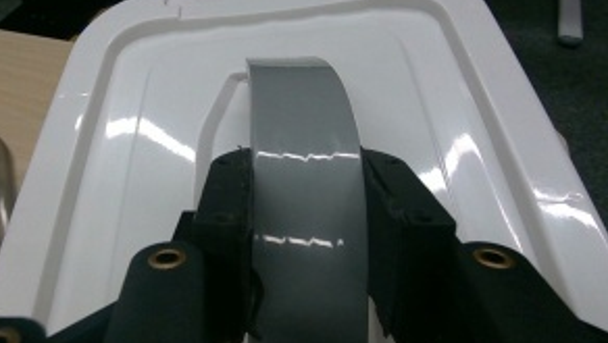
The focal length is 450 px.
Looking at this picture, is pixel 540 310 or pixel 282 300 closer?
pixel 540 310

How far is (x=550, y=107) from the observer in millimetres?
1381

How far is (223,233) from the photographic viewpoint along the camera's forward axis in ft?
0.241

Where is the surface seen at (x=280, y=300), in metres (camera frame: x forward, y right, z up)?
(0.086, -0.005, -0.024)

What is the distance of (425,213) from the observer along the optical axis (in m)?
0.079

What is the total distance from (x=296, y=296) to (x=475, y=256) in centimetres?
3.2

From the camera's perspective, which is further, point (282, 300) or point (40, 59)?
point (40, 59)

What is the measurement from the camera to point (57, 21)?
1.493m

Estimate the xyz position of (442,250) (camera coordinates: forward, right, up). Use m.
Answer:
(0.077, 0.022, -0.013)

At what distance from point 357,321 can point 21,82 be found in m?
0.487

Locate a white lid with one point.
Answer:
(138, 136)

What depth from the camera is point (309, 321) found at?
0.086 metres

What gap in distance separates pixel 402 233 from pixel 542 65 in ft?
5.400

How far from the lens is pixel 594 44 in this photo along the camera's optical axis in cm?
157.5

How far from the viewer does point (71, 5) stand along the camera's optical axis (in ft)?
5.117

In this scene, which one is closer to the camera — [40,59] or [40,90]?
[40,90]

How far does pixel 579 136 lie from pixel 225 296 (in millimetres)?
1467

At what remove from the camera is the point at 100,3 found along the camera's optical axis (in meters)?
1.594
